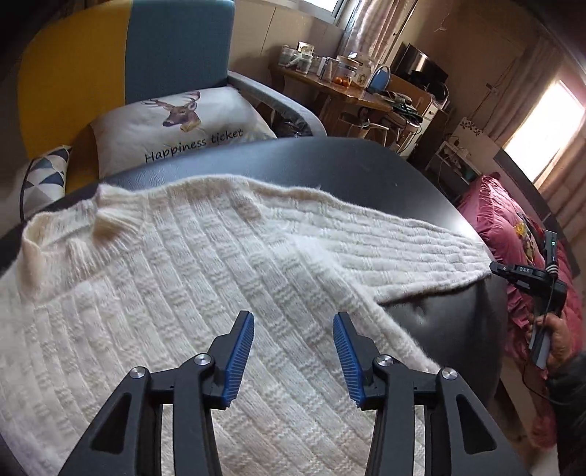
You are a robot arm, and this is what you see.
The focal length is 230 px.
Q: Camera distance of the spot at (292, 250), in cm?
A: The depth is 21.0 cm.
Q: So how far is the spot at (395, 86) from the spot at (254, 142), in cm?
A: Looks like 191.1 cm.
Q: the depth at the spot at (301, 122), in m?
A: Depth: 0.503 m.
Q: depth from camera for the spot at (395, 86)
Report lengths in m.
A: It's about 1.372 m away.
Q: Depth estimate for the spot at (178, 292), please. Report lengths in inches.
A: About 6.1 in from the camera.
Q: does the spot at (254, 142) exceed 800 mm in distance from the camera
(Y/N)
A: N
